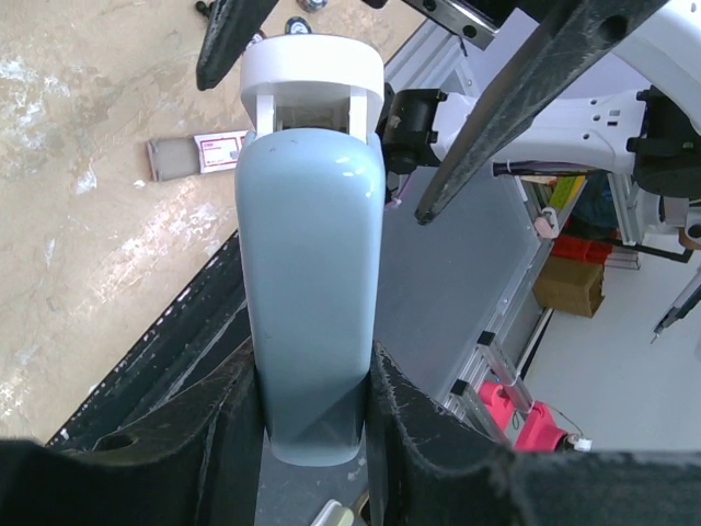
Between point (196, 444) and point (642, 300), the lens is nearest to point (196, 444).
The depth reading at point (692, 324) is 2.424 m.
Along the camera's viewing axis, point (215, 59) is 0.157 m out.
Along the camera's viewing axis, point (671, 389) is 2.304 m out.
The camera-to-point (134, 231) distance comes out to 0.457 m.
